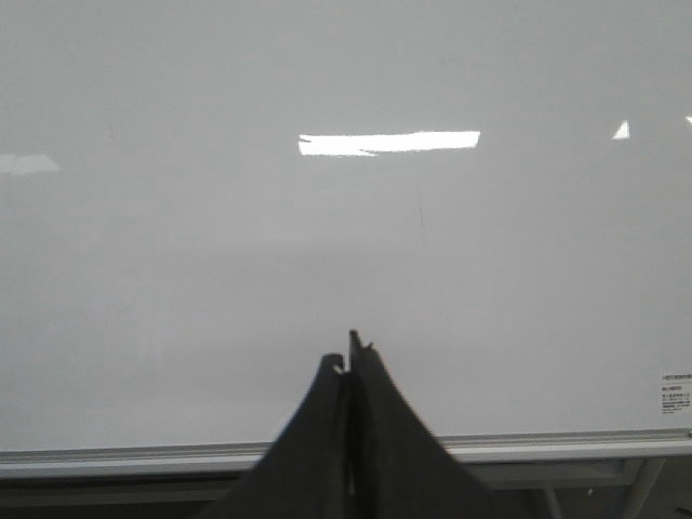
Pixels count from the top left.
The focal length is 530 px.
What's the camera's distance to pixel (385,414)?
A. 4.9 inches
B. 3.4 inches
B. 3.4 inches

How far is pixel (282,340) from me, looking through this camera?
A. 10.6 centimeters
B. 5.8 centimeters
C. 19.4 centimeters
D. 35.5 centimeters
D. 35.5 centimeters

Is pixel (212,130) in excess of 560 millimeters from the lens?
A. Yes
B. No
B. No

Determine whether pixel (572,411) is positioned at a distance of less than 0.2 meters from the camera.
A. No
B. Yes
A. No

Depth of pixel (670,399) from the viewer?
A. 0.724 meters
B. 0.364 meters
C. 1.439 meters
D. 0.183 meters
B. 0.364 meters

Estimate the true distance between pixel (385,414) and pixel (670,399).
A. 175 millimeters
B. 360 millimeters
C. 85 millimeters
B. 360 millimeters

